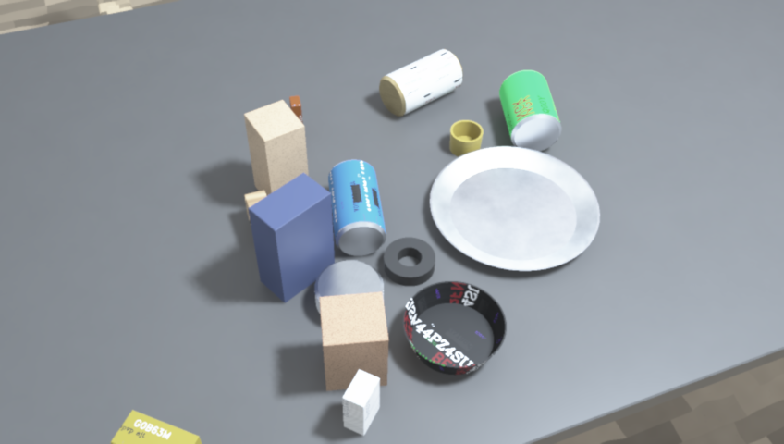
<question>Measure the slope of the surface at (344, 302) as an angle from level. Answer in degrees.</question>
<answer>0</answer>
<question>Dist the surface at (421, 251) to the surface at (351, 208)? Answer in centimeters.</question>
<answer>10.6</answer>
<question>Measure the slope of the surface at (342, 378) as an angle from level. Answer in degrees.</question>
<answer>90</answer>
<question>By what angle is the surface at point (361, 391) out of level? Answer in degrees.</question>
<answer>0</answer>
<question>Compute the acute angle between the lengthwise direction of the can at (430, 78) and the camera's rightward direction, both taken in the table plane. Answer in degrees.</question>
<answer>38</answer>
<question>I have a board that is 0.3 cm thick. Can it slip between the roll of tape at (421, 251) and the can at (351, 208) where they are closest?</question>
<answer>yes</answer>
